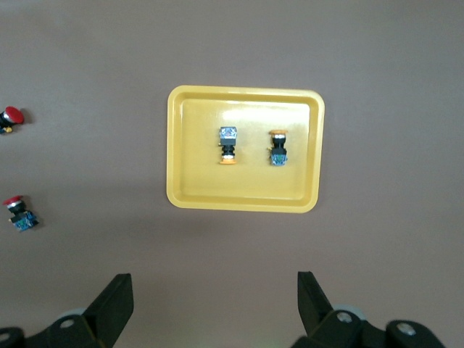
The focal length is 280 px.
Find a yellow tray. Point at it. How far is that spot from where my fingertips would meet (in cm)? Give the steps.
Where the fingertips would meet: at (215, 277), depth ≈ 16.4 cm
Yellow tray: at (251, 185), depth ≈ 64.2 cm
Forward = object depth - fingertip depth = 64.2 - 16.4 = 47.8 cm
Right of the fingertips ≈ 5.2 cm
Down from the fingertips ≈ -3.7 cm
Distance = √(forward² + right² + down²) = √(47.8² + 5.2² + (-3.7)²) = 48.2 cm
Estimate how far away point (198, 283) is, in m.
0.671
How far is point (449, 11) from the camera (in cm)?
58.7
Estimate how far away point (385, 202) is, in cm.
63.8
